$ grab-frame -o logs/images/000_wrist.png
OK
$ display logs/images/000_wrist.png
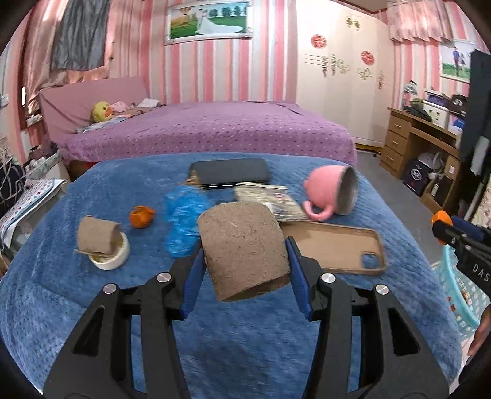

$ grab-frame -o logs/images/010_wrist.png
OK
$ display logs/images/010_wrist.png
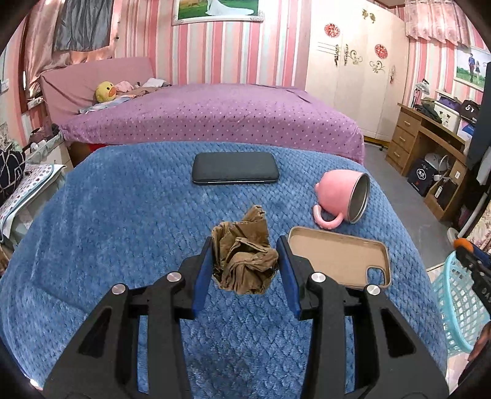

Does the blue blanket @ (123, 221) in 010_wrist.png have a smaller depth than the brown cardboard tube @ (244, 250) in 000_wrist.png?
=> nope
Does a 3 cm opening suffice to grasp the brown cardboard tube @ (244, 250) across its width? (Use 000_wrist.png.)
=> nope
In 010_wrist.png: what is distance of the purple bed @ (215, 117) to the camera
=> 87.8 cm
